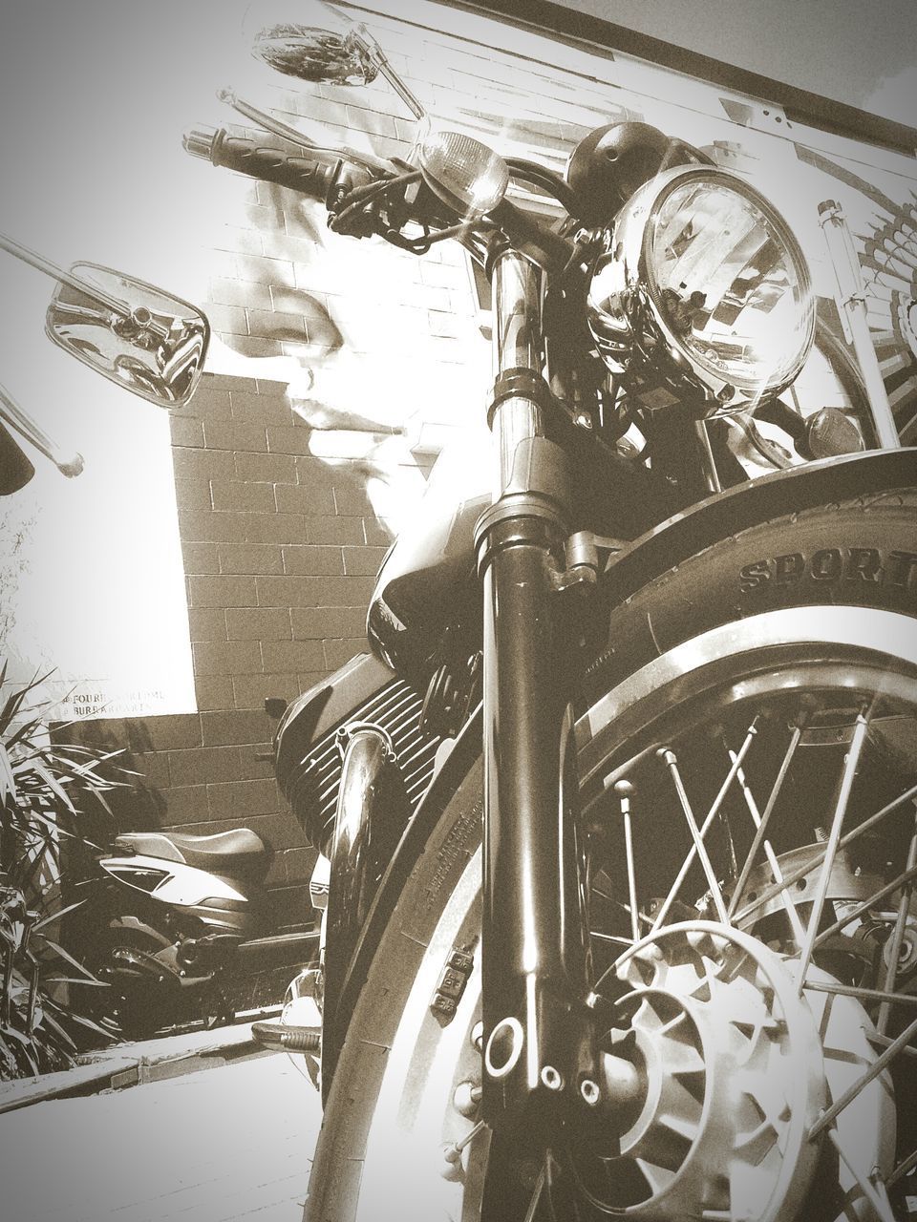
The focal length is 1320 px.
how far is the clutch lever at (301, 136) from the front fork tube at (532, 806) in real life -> Approximately 64.1 centimetres.
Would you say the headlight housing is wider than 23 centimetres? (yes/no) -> No
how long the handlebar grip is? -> It measures roughly 11.6 centimetres.
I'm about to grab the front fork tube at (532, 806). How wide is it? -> It's about 5.2 centimetres across.
